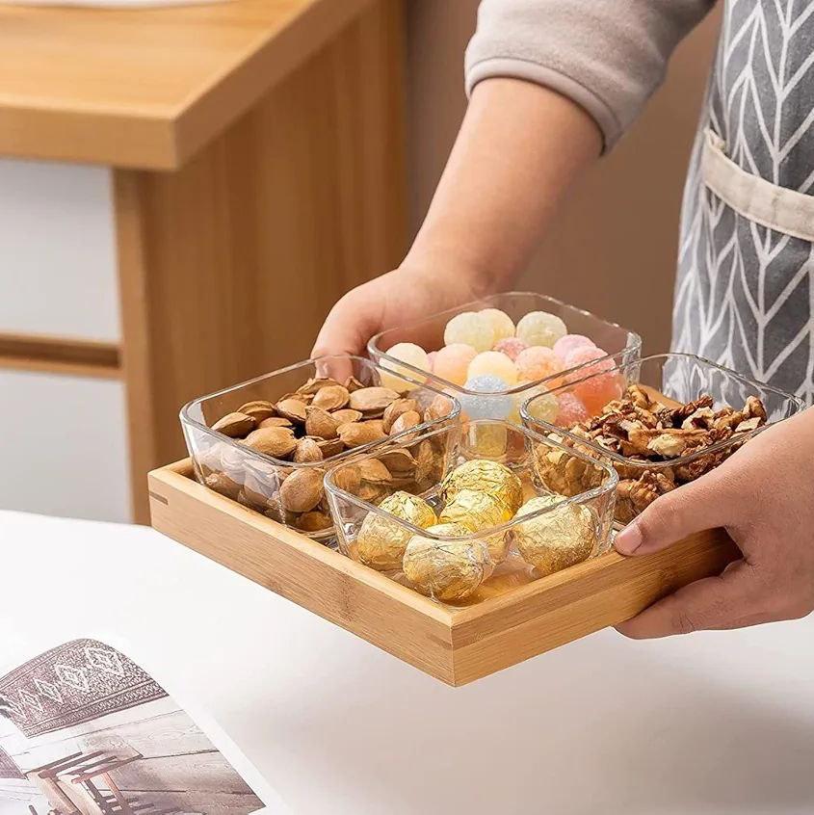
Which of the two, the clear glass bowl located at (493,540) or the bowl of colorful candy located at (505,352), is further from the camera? the bowl of colorful candy
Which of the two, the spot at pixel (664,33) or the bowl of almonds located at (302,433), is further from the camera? the spot at pixel (664,33)
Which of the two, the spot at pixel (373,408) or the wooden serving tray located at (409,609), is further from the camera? the spot at pixel (373,408)
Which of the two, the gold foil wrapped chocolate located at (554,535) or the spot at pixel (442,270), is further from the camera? the spot at pixel (442,270)
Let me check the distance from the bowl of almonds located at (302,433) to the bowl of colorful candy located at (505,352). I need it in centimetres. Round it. 13 centimetres
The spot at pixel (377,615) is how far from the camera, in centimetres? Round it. 85 centimetres
